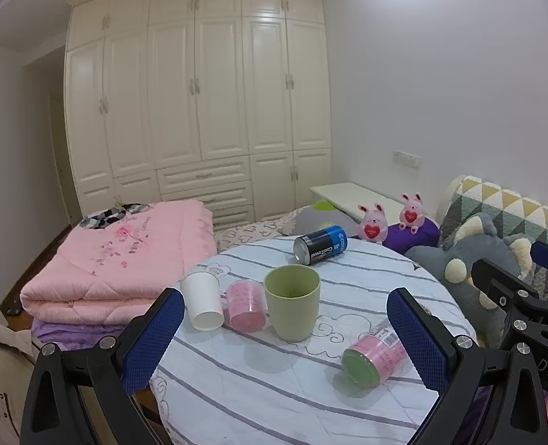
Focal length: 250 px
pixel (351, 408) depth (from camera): 0.22 m.
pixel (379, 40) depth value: 1.22 m.
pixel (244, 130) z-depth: 1.92 m.
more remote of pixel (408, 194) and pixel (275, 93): Pixel (275, 93).
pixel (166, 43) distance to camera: 1.44 m.
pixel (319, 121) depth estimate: 2.08 m.
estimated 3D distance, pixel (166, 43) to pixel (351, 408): 2.28 m.
